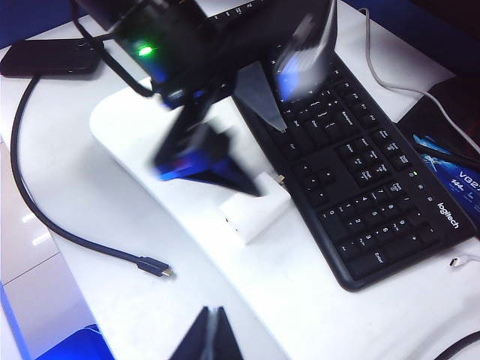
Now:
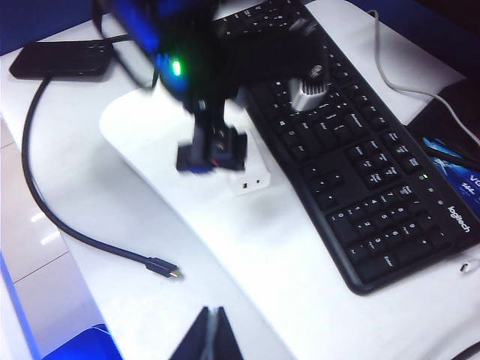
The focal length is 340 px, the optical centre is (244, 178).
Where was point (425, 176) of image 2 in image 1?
[415, 173]
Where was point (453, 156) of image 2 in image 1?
[442, 153]
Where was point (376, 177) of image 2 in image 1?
[366, 174]
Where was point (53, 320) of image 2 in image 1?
[45, 321]
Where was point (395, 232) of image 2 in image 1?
[385, 229]
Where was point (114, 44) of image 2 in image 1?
[104, 42]
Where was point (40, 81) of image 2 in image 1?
[29, 79]
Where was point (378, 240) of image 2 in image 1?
[368, 237]
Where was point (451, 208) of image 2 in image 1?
[440, 205]
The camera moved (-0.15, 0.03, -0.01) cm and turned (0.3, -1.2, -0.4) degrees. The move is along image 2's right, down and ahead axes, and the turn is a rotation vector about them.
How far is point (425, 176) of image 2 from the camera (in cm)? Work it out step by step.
Match in image 1: (415, 173)
Lens distortion: small
With the camera's turn undone = (415, 173) rotated by (-0.3, 1.2, 0.4) degrees = (424, 176)
Disparity in x = 424 − 425 = -1 px, too small to triangulate
Depth by eye ≈ 37.1 cm
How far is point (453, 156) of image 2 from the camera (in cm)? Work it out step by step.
Match in image 1: (442, 153)
Lens distortion: small
With the camera's turn undone = (442, 153) rotated by (-0.3, 1.2, 0.4) degrees = (452, 156)
Disparity in x = 452 − 453 = -1 px, too small to triangulate
Depth by eye ≈ 39.6 cm
